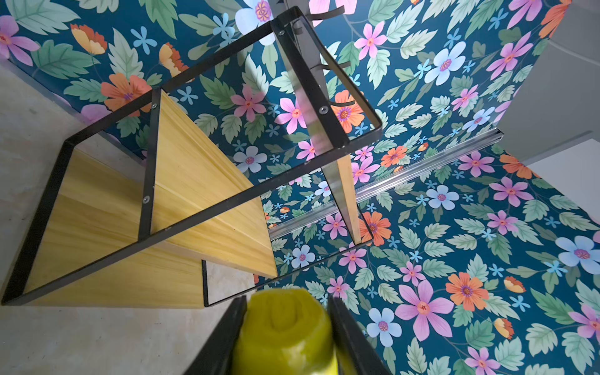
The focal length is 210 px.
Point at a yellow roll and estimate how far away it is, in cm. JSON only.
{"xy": [284, 344], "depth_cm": 7.1}
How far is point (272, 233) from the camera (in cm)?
83.3
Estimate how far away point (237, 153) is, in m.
0.53
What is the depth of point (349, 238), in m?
0.75
